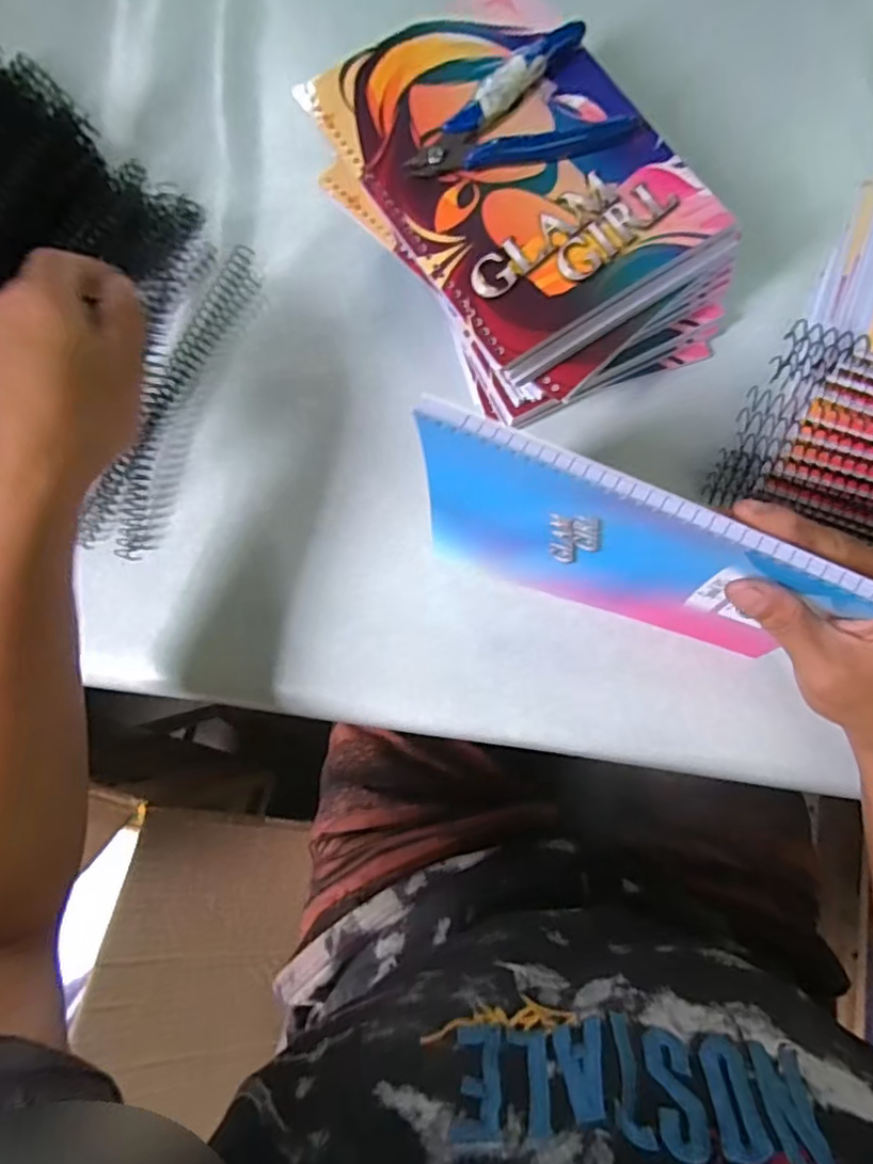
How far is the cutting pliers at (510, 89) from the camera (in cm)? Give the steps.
Edges: (409, 168), (639, 119)
Actual span across the line of sight ≈ 12.1 cm
Span in the image = √((639 - 409)² + (168 - 119)²) = 235 px
Focal length ≈ 640 px
Depth = focal length · actual span / span in the image = 640 · 12.1 / 235 = 33.0 cm
